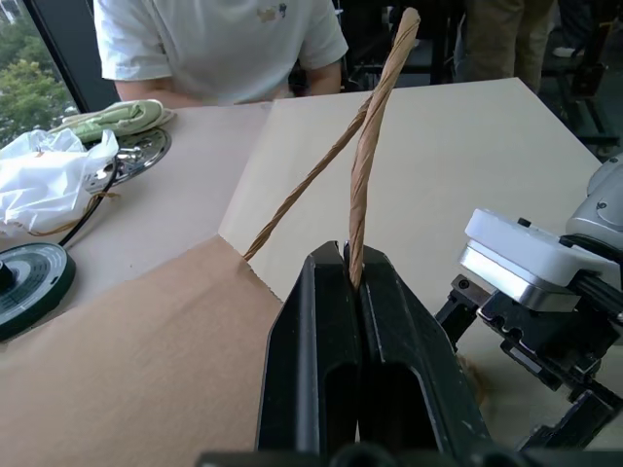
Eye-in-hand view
| depth reading for the point at [91, 223] | 425 millimetres |
| straight-line distance the point at [111, 200] to the point at [253, 88] | 439 millimetres |
| farther from lens, the point at [111, 200] or the point at [535, 369] | the point at [111, 200] |
| depth reading for the point at [253, 88] | 786 millimetres |
| camera depth of the point at [51, 305] | 328 millimetres |
| distance camera to the point at [129, 79] | 711 millimetres |
